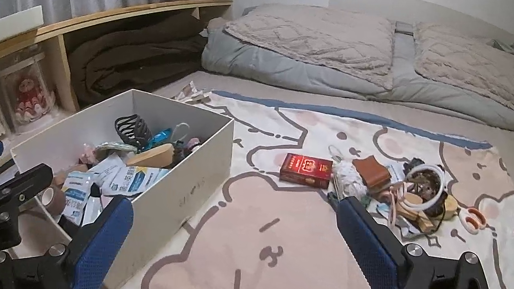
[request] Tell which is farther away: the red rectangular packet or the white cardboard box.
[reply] When the red rectangular packet and the white cardboard box are compared by camera distance, the farther is the red rectangular packet.
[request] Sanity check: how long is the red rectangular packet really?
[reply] At its longest, the red rectangular packet measures roughly 88 mm.
